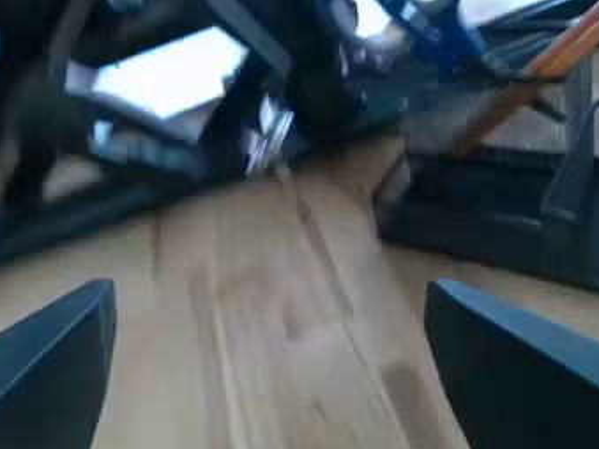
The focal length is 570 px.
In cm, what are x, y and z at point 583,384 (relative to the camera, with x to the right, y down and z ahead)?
(3.3, 1.9, 7.3)

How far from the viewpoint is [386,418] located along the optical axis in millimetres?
308

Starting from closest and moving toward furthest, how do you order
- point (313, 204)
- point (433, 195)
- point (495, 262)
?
point (495, 262) → point (433, 195) → point (313, 204)

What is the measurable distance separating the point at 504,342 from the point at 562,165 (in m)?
0.280

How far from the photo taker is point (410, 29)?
1.006 ft

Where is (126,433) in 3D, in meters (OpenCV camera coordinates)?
(-0.105, 0.126, 0.339)

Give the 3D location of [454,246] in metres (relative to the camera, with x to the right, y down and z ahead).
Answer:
(0.092, 0.013, 0.364)

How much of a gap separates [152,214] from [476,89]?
0.289 m

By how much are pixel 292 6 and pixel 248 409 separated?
274 millimetres

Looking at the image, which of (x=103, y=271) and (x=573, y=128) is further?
(x=103, y=271)

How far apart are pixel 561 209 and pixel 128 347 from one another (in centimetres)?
28.4

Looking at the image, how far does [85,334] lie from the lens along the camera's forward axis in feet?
0.277

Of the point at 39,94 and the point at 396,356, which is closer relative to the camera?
the point at 39,94

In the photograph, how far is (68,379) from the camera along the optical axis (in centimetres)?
7.8

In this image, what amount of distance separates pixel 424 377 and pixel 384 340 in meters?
0.033

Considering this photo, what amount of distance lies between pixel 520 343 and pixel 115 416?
0.321 m

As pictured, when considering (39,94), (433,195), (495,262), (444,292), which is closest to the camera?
(444,292)

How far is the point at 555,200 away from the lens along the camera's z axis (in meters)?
0.332

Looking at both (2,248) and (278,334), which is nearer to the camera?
(278,334)

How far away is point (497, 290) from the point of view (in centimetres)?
34.9

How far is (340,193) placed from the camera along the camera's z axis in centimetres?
45.2

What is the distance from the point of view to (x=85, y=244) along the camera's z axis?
0.495 m

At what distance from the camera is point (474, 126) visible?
1.186 ft
